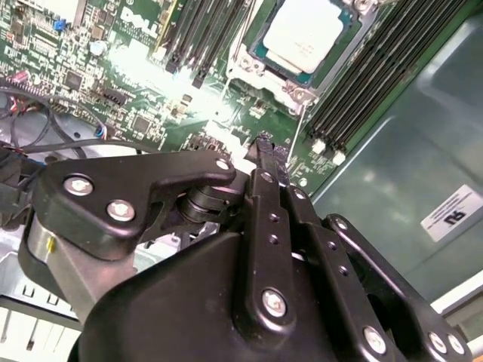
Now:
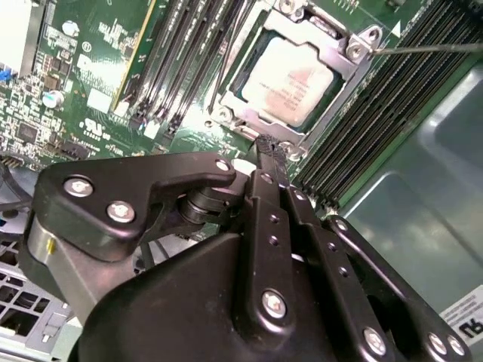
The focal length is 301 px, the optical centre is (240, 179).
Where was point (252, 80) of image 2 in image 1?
[272, 30]
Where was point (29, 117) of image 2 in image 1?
[76, 65]
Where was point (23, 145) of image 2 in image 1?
[69, 92]
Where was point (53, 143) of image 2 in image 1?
[95, 90]
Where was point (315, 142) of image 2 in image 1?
[325, 90]
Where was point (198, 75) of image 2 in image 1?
[226, 25]
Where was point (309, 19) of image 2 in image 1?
out of view
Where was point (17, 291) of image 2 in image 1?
hidden
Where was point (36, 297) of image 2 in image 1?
hidden
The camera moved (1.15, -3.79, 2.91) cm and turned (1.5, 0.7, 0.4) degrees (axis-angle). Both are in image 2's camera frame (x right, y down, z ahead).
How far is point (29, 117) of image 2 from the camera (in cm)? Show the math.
In image 1: (76, 65)
Lens distortion: small
Without the rotation = (76, 65) rotated by (-1.5, -0.7, -0.4) degrees = (72, 74)
Parallax in x = 72 - 29 = 43 px
Pixels from centre = 72 - 240 = -168 px
Depth = (focal length * move right - pixels from centre * move ahead) / parallax = (301 * 1.15 - (-168) * 2.91) / 43 = (346.15 - (-488.88)) / 43 = 835.03 / 43 = 19.4 cm
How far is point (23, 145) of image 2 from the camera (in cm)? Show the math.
In image 1: (69, 92)
Lens distortion: small
Without the rotation = (69, 92) rotated by (-1.5, -0.7, -0.4) degrees = (65, 101)
Parallax in y = 101 - 145 = -44 px
Pixels from centre = 101 - 179 = -78 px
Depth = (focal length * move down - pixels from centre * move ahead) / parallax = (301 * (-3.79) - (-78) * 2.91) / (-44) = (-1140.79 - (-226.98)) / (-44) = -913.81 / (-44) = 20.8 cm
